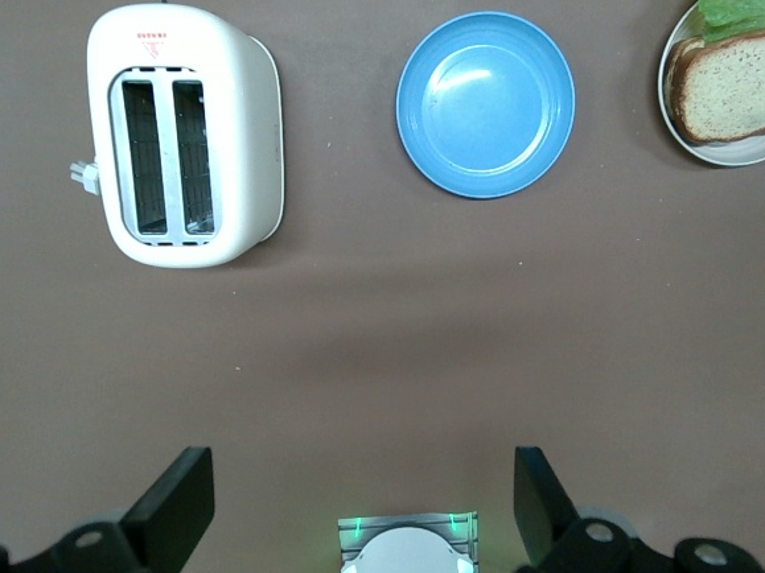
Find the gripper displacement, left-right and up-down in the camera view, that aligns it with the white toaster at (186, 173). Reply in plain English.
Slide 7.1 inches left and 4.6 inches up.
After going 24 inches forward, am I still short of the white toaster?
no
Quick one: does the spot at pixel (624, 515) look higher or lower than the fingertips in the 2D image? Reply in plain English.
The spot at pixel (624, 515) is lower in the 2D image.
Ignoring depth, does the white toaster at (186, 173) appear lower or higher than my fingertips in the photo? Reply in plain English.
The white toaster at (186, 173) is higher in the photo.
